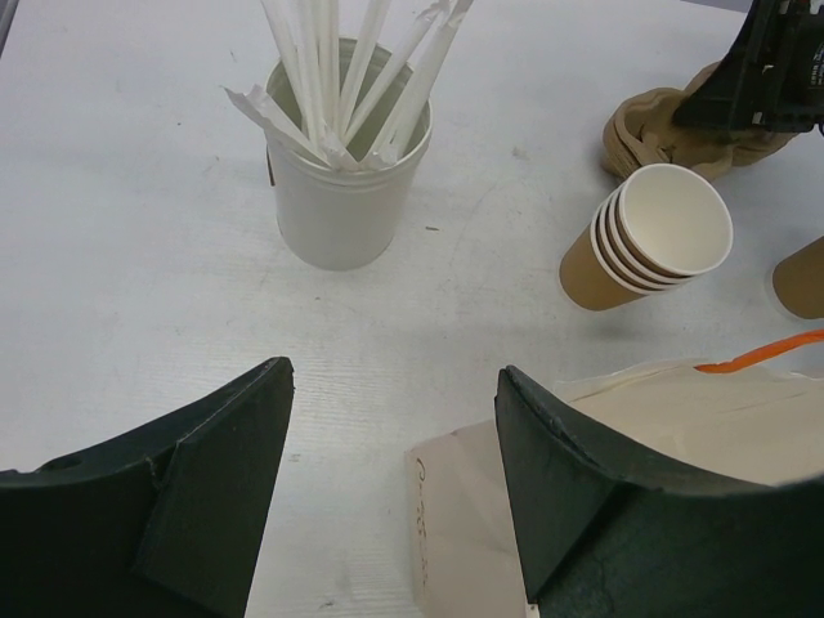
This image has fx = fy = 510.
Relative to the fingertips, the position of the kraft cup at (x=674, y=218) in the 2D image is higher.
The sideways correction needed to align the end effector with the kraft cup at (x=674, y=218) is 202 millimetres right.
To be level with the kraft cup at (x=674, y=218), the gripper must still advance 218 millimetres.
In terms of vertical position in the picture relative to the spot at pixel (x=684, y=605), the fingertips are further up.
